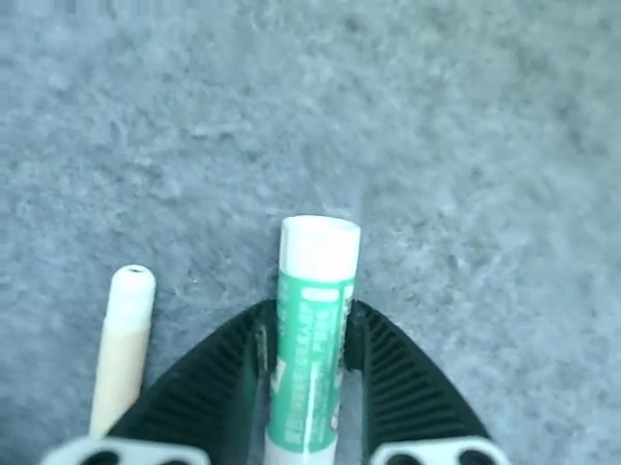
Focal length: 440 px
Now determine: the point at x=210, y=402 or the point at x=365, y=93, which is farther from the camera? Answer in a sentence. My answer is the point at x=365, y=93.
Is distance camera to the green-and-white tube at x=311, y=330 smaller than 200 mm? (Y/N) Y
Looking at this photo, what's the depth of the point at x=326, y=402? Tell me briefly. Close to 112 mm.
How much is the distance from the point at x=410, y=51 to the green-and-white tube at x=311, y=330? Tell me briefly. 74 mm
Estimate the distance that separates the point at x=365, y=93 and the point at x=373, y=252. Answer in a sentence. It comes to 42 mm.
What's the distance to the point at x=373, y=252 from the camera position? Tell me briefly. Depth: 121 mm.
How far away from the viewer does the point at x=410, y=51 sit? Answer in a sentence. The point at x=410, y=51 sits about 110 mm away.
